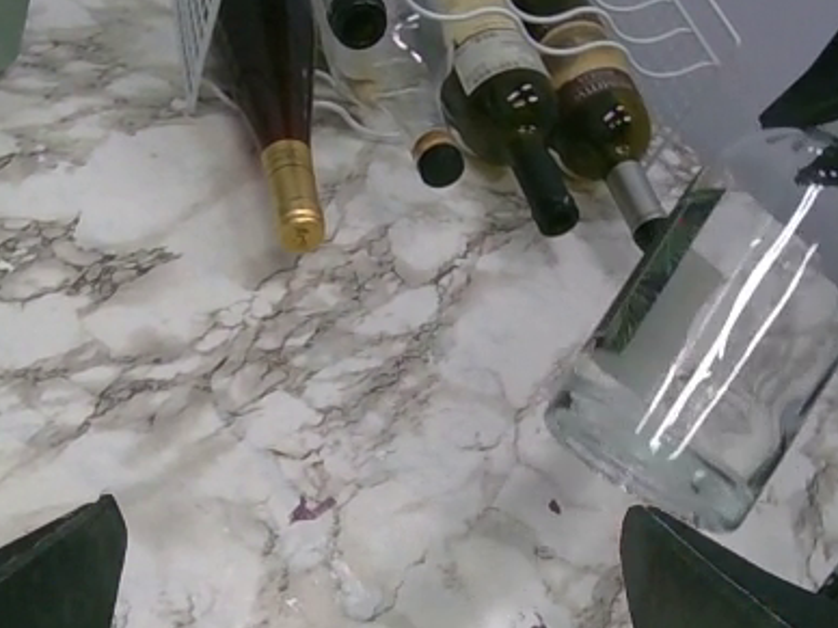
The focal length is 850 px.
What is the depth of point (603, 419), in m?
0.316
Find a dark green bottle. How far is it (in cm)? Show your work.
Position in the image: (499, 93)
Opposite edges: (443, 100), (548, 74)
Apparent size = √((548 - 443)² + (100 - 74)²) = 108 px
Actual size ≈ 7.8 cm
Depth = focal length · actual size / apparent size = 850 · 7.8 / 108 = 61.4 cm
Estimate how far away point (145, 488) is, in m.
0.391
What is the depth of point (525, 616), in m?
0.436
